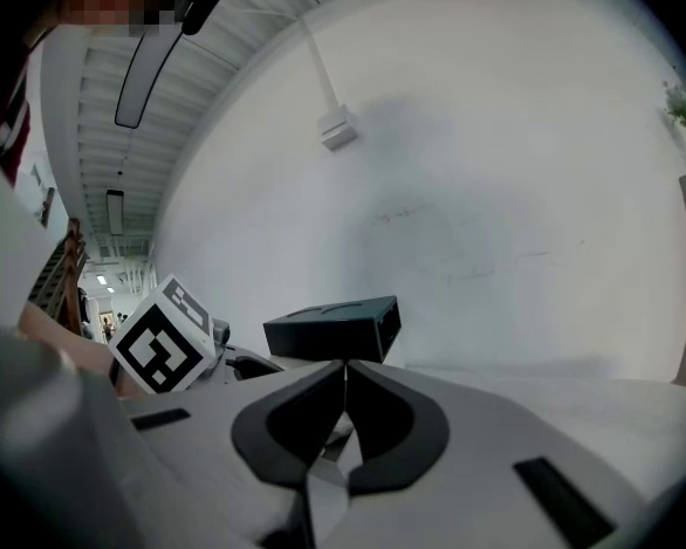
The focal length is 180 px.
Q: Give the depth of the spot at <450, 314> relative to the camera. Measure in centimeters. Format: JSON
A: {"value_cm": 30.4}
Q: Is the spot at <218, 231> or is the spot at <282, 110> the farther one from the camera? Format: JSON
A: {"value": "spot at <218, 231>"}
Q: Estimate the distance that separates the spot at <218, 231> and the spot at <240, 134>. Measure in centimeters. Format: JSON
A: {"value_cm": 45.4}
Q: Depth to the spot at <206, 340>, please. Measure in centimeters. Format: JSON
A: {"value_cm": 11.3}
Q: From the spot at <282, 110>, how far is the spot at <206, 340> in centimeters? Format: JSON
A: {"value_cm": 73.6}
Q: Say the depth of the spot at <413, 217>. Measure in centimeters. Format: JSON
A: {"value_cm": 32.3}
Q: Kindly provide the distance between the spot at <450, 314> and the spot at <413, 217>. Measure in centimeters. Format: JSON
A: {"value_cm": 20.1}
